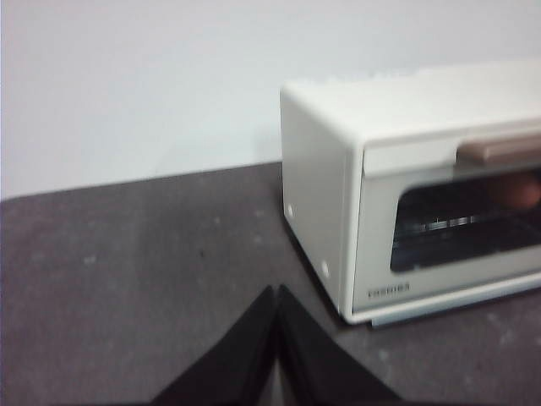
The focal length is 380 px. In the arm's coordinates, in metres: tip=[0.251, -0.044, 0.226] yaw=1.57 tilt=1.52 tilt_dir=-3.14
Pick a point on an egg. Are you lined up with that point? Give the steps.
Egg: pixel (522, 192)
Spot straight below the gripper: below the image
Gap right in the image ≈ 0.204 m
Gap up in the image ≈ 0.203 m
Image right, in the arm's axes = (cos(yaw), sin(yaw)) = (cos(1.57), sin(1.57)) = (0.001, 1.000)
Image up, in the arm's axes = (-sin(yaw), cos(yaw)) = (-1.000, 0.001)
Move = gap right * image right + gap up * image up = 0.204 * (0.001, 1.000) + 0.203 * (-1.000, 0.001) = (-0.203, 0.204) m
New position = tip + move = (0.251, -0.044) + (-0.203, 0.204) = (0.048, 0.160) m
Length of the move = sqrt((-0.203)^2 + 0.204^2) = 0.288 m
Lined up (within 0.02 m)? 0.288 >= 0.02, so no
